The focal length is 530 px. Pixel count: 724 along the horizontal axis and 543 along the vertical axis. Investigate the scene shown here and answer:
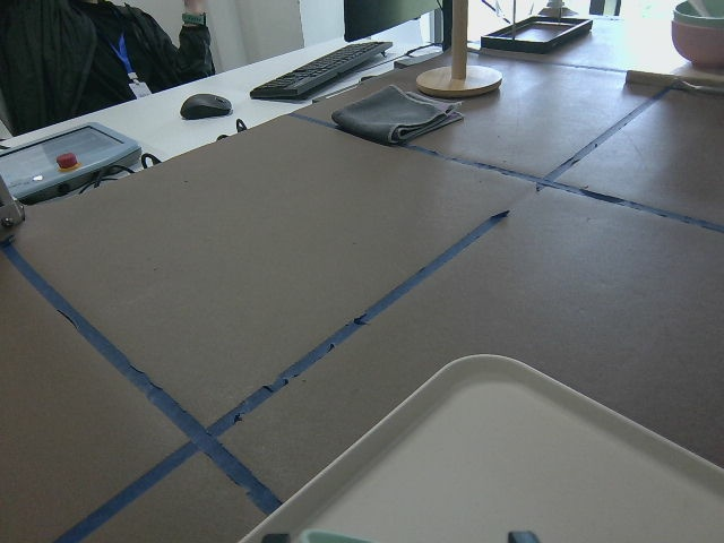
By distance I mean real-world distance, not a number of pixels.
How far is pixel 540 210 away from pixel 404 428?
27.6 cm

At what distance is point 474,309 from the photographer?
0.37 meters

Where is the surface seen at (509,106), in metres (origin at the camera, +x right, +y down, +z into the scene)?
(0.199, -0.227, 0.710)

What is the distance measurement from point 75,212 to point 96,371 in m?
0.27

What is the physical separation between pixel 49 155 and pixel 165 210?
0.51m

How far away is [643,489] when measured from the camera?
0.25 m

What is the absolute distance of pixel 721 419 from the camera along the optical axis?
0.916 ft

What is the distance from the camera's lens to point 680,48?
0.72 meters

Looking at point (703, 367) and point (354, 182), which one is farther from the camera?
point (354, 182)

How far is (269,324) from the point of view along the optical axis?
375 mm

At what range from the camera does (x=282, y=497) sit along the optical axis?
10.37 inches

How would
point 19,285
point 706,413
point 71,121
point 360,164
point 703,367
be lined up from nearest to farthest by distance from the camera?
point 706,413 → point 703,367 → point 19,285 → point 360,164 → point 71,121

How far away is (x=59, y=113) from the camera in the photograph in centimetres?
125.8

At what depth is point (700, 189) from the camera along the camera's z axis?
0.48 m

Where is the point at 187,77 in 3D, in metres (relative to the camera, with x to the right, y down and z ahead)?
(-0.479, -0.539, 1.438)

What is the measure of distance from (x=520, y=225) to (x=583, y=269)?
7.7cm

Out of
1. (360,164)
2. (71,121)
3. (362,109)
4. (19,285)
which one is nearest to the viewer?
(19,285)

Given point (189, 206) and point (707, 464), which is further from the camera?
point (189, 206)

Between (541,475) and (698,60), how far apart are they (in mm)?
698

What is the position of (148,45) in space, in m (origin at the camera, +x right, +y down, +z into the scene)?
(-0.566, -0.607, 1.392)

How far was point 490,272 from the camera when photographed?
40.5cm

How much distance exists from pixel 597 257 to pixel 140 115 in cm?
103.3

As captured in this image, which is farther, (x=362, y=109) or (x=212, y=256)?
(x=362, y=109)
